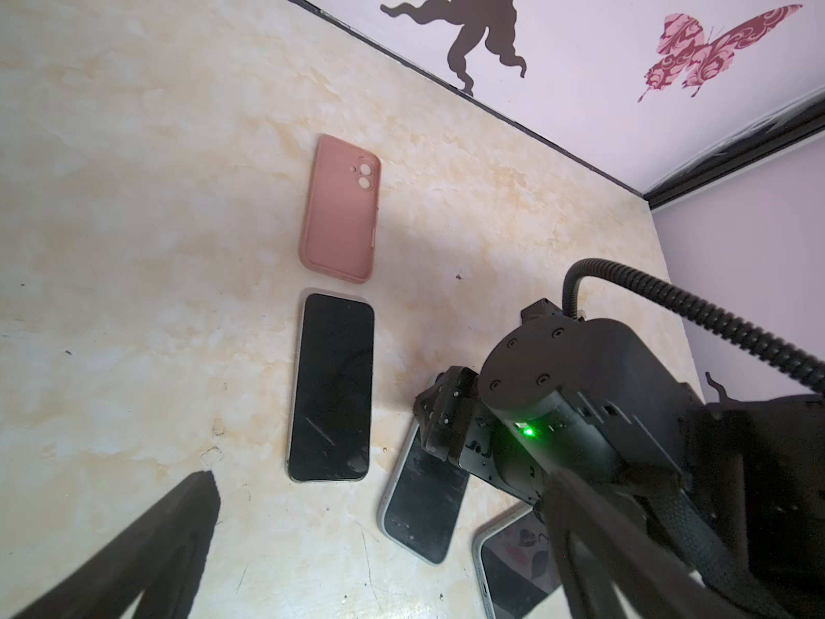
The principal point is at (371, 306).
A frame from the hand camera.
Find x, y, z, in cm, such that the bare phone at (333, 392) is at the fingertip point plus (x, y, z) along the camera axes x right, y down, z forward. [-3.8, 2.7, 20.5]
